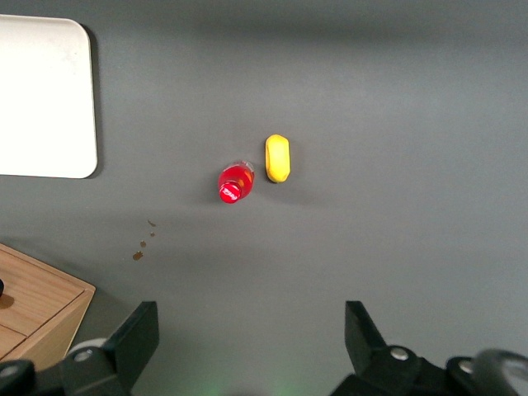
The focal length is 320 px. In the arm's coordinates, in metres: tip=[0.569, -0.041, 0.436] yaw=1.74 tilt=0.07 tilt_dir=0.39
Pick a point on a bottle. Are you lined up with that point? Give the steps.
Bottle: pixel (235, 181)
Spot straight below the gripper: (259, 180)
Offset right in the picture ≈ -0.030 m
Offset up in the picture ≈ 0.022 m
Picture right, in the arm's axes = (cos(yaw), sin(yaw)) = (cos(1.74), sin(1.74)) = (-0.168, 0.986)
Picture up, in the arm's axes = (-sin(yaw), cos(yaw)) = (-0.986, -0.168)
Move = offset right × picture right + offset up × picture up = -0.030 × (-0.168, 0.986) + 0.022 × (-0.986, -0.168) = (-0.017, -0.033) m
Target = tip + move = (0.569, -0.041) + (-0.017, -0.033) = (0.552, -0.074) m
Length of the move = √((-0.017)² + (-0.033)²) = 0.037 m
Lined up (within 0.02 m)? 0.037 ≥ 0.02, so no
